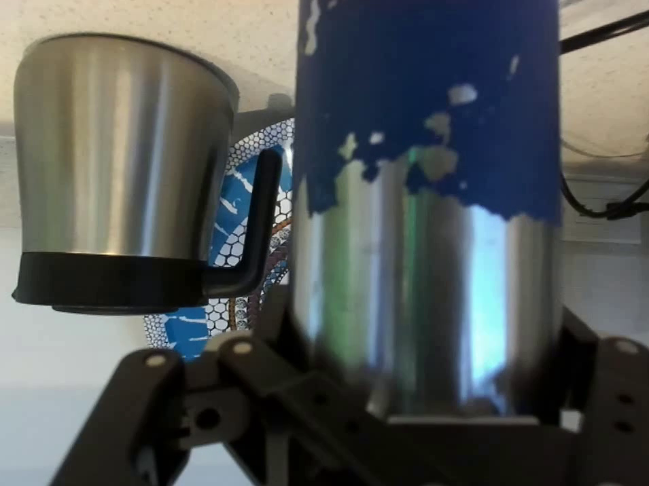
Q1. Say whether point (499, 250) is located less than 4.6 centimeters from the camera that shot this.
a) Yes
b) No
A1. b) No

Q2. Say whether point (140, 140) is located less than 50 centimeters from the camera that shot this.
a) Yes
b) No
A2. a) Yes

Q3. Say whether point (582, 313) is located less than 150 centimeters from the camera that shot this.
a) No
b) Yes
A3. b) Yes

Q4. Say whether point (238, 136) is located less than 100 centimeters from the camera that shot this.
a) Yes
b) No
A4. a) Yes

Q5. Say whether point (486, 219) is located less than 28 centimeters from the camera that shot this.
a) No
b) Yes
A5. b) Yes

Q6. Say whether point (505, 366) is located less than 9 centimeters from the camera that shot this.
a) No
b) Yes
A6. a) No

